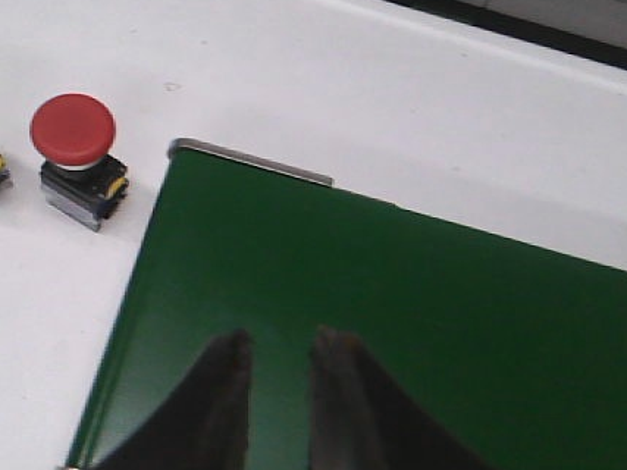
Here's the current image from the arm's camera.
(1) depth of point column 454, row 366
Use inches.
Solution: 12.7 inches, roughly.
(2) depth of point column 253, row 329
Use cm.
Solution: Close to 31.3 centimeters.
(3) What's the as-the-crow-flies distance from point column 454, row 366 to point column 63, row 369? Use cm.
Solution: Roughly 18.9 centimeters in a straight line.
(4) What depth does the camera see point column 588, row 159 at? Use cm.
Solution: Approximately 46.9 centimeters.
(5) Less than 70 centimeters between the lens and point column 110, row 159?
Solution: Yes
